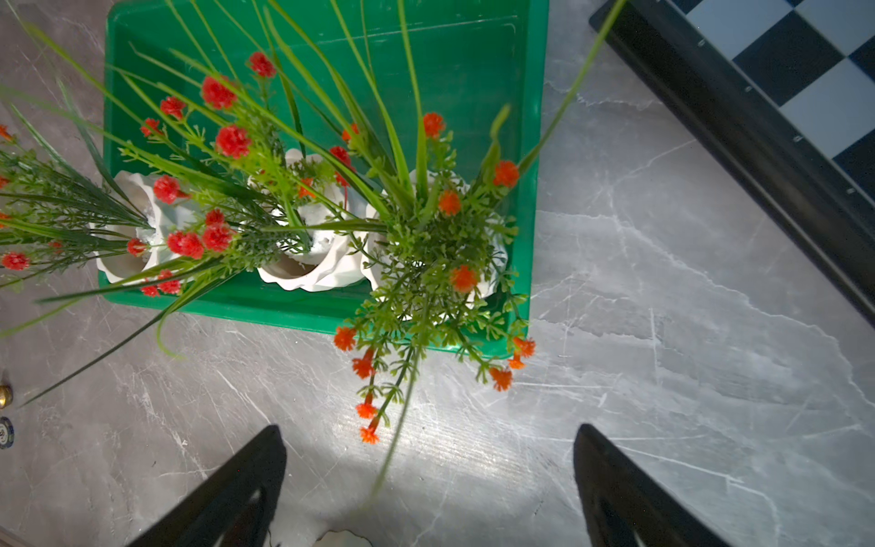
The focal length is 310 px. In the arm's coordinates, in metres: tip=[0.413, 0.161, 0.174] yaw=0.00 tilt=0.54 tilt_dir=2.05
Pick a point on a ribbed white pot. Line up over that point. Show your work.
Ribbed white pot: at (326, 268)
Going straight down, the gripper lands at: (482, 337)
Gap right in the image ~ -0.088 m
Gap up in the image ~ 0.051 m
Image right, in the arm's axes = (cos(yaw), sin(yaw)) = (cos(0.00), sin(0.00)) = (1.000, 0.000)
Image up, in the arm's axes = (-sin(yaw), cos(yaw)) = (0.000, 1.000)
Move = gap right * image right + gap up * image up = -0.088 * (1.000, 0.000) + 0.051 * (0.000, 1.000) = (-0.088, 0.051) m
Goal = tip + move = (0.413, 0.161) + (-0.088, 0.051) = (0.325, 0.212) m
Distance to move = sqrt((-0.088)**2 + 0.051**2) = 0.102 m
Lined up before moving (within 0.02 m)? 0.102 >= 0.02, so no
